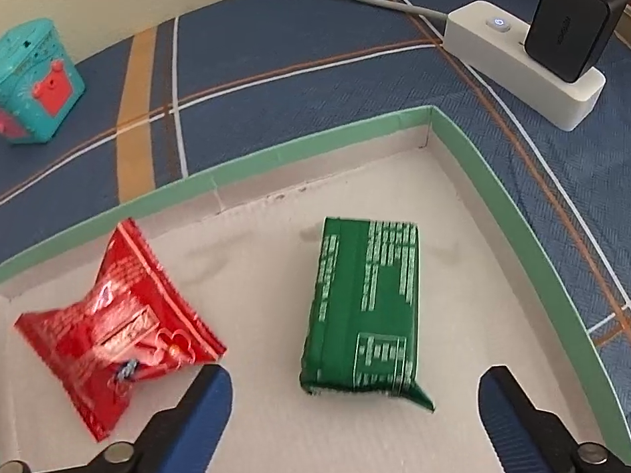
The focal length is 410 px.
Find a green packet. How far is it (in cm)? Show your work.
Pixel: (361, 344)
Endpoints: (366, 390), (391, 222)
Apparent span = √((391 - 366)² + (390 - 222)²) = 170 px
True span ≈ 6.9 cm
Distance = focal length · true span / apparent span = 410 · 6.9 / 170 = 16.6 cm
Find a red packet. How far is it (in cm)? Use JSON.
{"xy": [134, 330], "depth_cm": 14.8}
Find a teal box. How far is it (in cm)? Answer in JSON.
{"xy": [26, 82], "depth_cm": 21.4}
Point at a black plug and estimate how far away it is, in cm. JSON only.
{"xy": [579, 9], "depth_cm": 17.0}
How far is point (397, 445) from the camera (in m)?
0.157
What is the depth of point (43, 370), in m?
0.175
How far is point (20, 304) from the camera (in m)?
0.192
